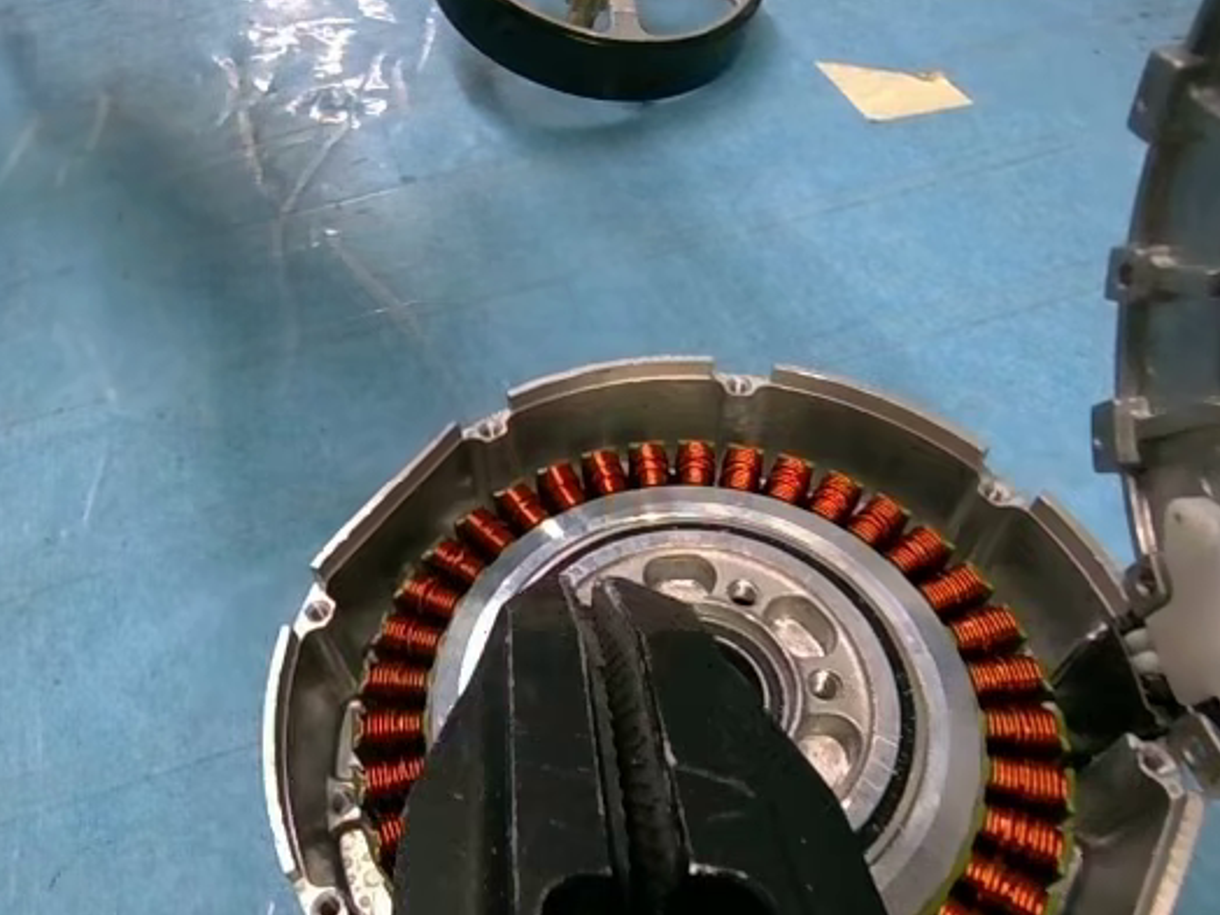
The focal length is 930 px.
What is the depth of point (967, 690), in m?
0.10
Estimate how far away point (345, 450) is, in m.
0.17
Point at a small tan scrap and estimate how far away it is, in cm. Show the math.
Location: (892, 89)
Edges: (838, 90), (970, 104)
Size in pixels = sqrt((970 - 838)^2 + (104 - 90)^2) = 133 px
Actual size ≈ 3.0 cm
Depth = focal length * actual size / size in pixels = 930 * 3.0 / 133 = 21.0 cm
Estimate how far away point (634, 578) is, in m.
0.11
